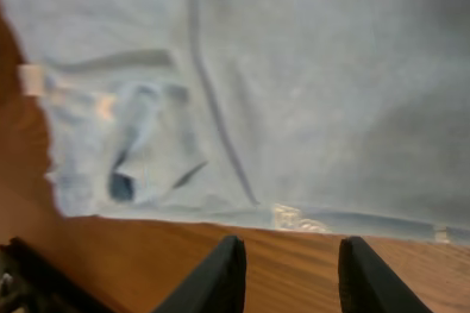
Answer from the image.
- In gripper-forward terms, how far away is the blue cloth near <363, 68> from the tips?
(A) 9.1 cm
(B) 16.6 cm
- A
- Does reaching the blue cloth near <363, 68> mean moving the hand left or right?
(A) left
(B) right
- B
